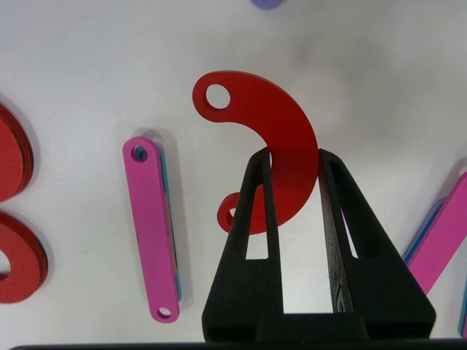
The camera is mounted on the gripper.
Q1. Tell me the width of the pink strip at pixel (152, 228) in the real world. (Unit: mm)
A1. 23 millimeters

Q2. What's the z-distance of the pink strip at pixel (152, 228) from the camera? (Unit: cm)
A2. 19.1 centimeters

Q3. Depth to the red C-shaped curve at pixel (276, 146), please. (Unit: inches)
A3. 4.8 inches

